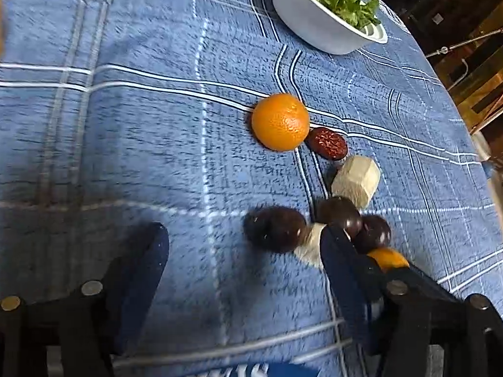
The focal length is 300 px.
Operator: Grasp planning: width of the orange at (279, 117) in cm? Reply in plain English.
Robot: The span of the orange at (279, 117) from edge to edge is 3.5 centimetres.
